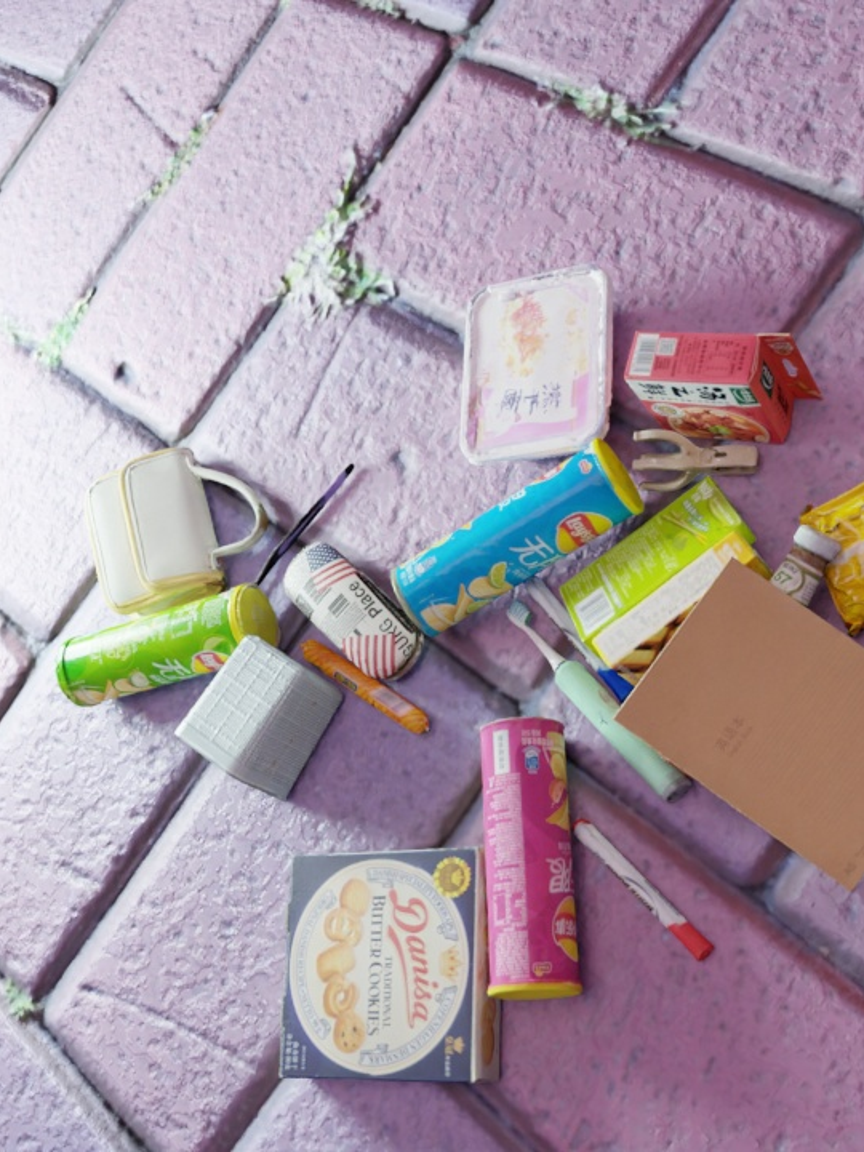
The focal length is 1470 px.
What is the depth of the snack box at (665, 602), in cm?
113.6
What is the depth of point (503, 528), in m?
1.190
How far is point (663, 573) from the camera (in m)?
1.164
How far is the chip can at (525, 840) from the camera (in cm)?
114.5
